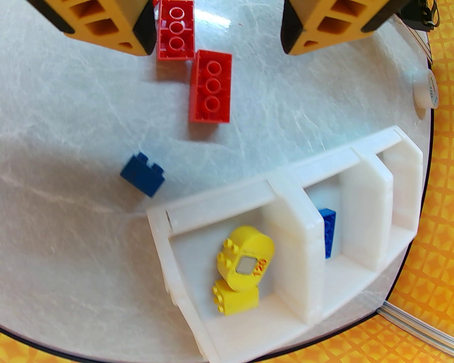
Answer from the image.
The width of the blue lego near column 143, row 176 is 2.3 centimetres.
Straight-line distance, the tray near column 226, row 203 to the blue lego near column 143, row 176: 7.0 centimetres.
